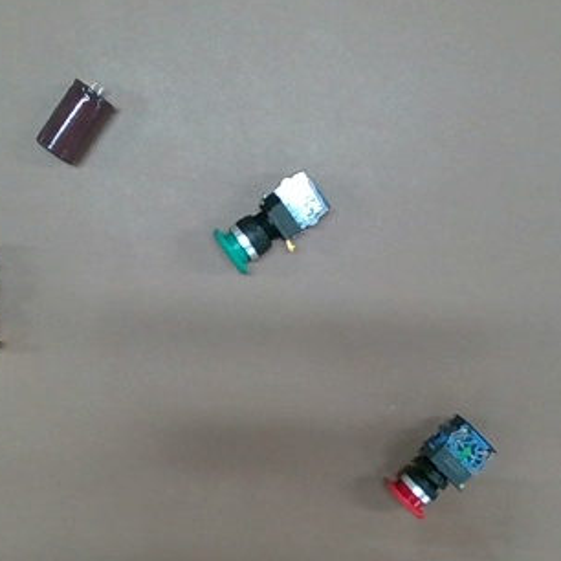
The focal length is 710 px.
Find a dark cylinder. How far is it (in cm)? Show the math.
Pixel: (81, 112)
Edge pixels: (53, 155), (98, 90)
Size in pixels = √((98 - 53)² + (155 - 90)²) = 79 px
Actual size ≈ 5.3 cm
Distance = focal length × actual size / size in pixels = 710 × 5.3 / 79 = 47.6 cm
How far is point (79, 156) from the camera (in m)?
0.504
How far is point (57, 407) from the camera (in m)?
0.544
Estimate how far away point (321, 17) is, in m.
0.488
